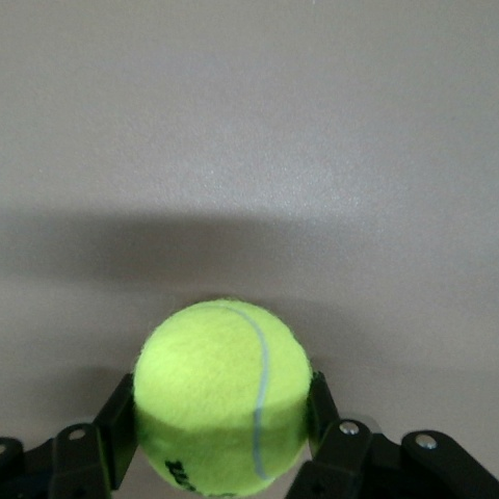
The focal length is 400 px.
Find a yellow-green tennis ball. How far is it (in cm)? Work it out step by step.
Location: (221, 382)
Endpoints: (134, 390), (305, 405)
Size in the image = sqrt((305 - 134)**2 + (405 - 390)**2) = 172 px
True size ~ 5.8 cm
Depth = focal length * true size / size in the image = 400 * 5.8 / 172 = 13.5 cm
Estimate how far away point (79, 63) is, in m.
0.17
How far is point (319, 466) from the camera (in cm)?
9.3
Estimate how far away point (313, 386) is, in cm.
14.7
